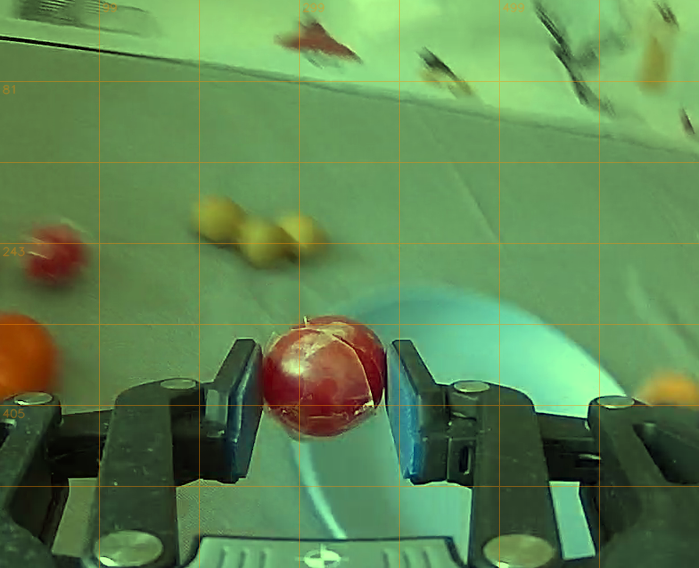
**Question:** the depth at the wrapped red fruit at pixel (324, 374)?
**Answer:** 0.143 m.

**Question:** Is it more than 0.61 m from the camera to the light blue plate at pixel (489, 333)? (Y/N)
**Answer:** N.

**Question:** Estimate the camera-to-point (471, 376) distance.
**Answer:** 0.365 m.

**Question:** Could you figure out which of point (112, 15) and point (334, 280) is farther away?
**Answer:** Point (112, 15).

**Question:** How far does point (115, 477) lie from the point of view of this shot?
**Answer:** 0.076 m.

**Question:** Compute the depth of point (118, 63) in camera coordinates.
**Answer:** 0.468 m.

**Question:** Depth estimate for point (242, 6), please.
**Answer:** 0.574 m.

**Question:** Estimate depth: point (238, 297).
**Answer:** 0.352 m.

